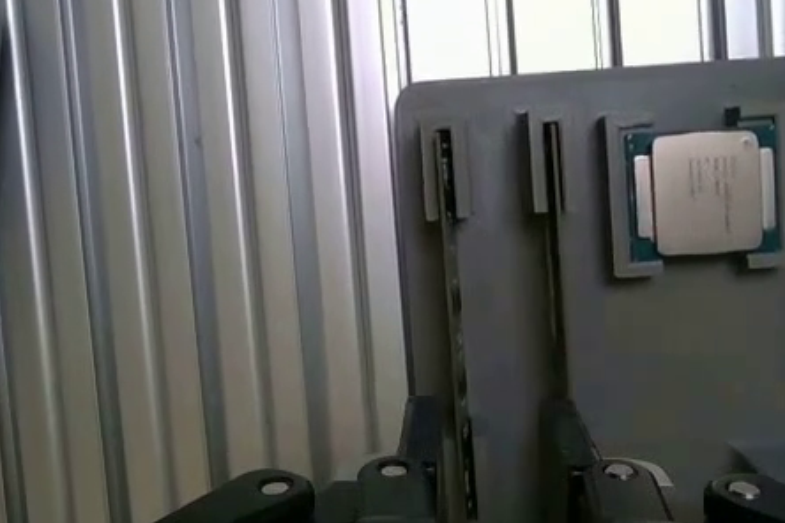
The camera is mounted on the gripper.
1. Tell me how wide the processor chip is. In centimetres, please. Tell me briefly.
Looks like 3.7 cm.
